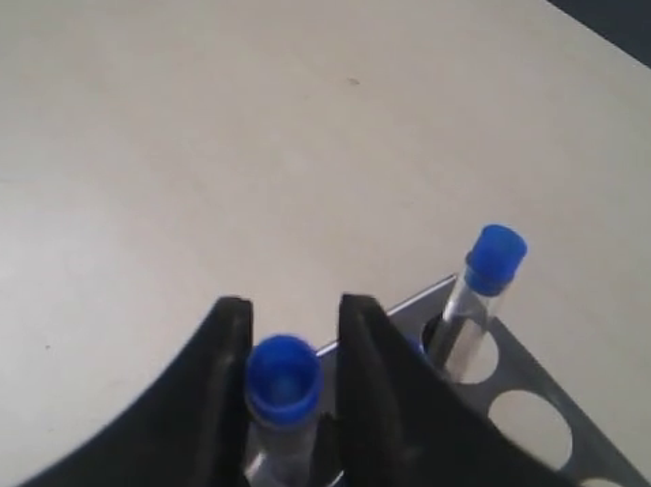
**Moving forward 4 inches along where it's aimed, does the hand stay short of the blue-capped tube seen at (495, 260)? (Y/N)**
N

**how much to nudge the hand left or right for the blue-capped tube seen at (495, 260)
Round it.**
Looks like 2 inches to the right.

